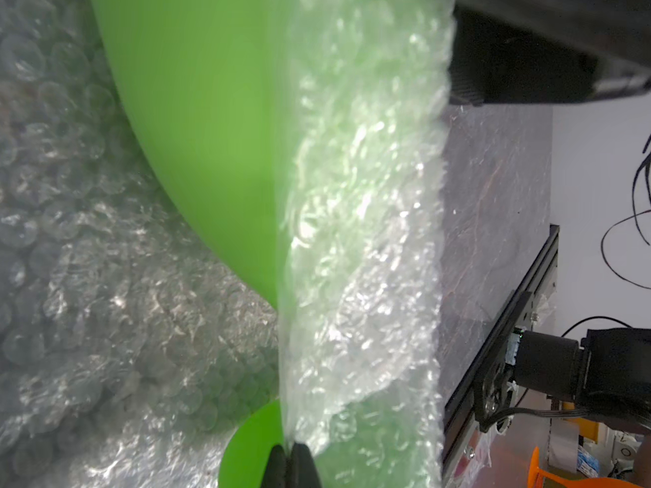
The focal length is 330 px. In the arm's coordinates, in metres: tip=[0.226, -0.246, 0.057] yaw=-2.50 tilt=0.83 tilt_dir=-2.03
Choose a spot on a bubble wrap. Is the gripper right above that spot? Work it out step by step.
Bubble wrap: at (362, 64)
Spot straight below the gripper: (198, 389)
Gap right in the picture ≈ -0.014 m (as if seen from straight overhead; perspective puts the point's pixel right of the landing spot)
Gap up in the picture ≈ 0.084 m
Picture right, in the arm's axes = (cos(yaw), sin(yaw)) = (cos(-2.50), sin(-2.50)) = (-0.801, -0.598)
Picture up, in the arm's axes = (-sin(yaw), cos(yaw)) = (0.598, -0.801)
Move = gap right × picture right + gap up × picture up = -0.014 × (-0.801, -0.598) + 0.084 × (0.598, -0.801) = (0.061, -0.059) m
Goal = tip + move = (0.226, -0.246) + (0.061, -0.059) = (0.287, -0.305) m
Length of the move = √(0.061² + (-0.059)²) = 0.085 m
Lined up (within 0.02 m)? 0.085 ≥ 0.02, so no
